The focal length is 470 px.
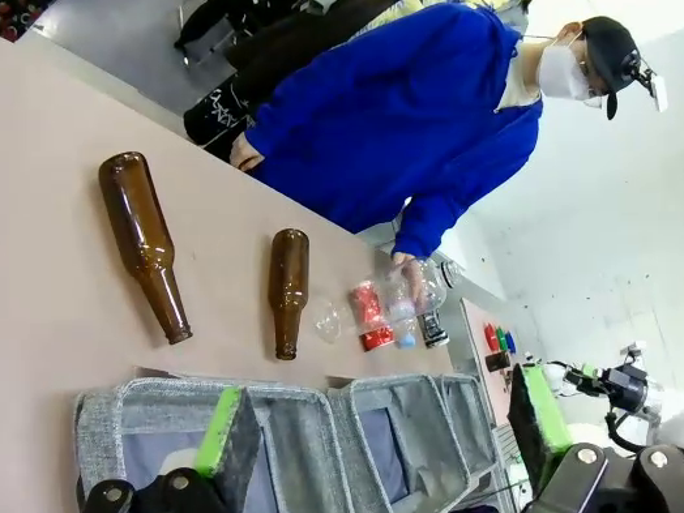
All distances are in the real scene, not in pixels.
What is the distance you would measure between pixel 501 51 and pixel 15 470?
94.4cm

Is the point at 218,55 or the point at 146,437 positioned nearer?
the point at 146,437

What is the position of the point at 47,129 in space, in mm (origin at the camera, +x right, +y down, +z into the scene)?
(-295, -126, 399)

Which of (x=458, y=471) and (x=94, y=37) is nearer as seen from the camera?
(x=458, y=471)

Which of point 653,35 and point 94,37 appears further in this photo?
point 653,35

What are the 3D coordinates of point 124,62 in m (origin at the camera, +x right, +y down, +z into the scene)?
(-0.888, -0.787, 1.676)

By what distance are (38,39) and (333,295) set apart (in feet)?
4.561

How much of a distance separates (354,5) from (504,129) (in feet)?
1.886

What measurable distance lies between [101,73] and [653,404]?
1.952 m

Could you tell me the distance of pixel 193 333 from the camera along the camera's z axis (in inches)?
19.55

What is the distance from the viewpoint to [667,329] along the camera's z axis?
9.101 ft

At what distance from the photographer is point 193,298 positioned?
0.516 m

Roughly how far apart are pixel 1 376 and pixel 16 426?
0.039 metres

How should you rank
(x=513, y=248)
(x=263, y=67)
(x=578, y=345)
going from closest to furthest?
1. (x=263, y=67)
2. (x=578, y=345)
3. (x=513, y=248)

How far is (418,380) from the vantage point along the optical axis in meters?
0.789

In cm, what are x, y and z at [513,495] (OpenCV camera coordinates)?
(73.3, 103.6, 177.6)

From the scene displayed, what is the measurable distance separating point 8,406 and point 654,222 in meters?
3.808

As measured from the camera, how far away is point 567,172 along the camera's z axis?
2.999 m

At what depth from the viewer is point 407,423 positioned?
31.63 inches

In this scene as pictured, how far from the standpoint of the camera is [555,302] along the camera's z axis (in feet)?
10.953

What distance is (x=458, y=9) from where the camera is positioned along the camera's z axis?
77.5 centimetres

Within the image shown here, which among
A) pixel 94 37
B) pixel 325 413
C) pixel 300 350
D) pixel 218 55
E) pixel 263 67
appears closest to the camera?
pixel 325 413

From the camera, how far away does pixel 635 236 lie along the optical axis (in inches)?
122.07
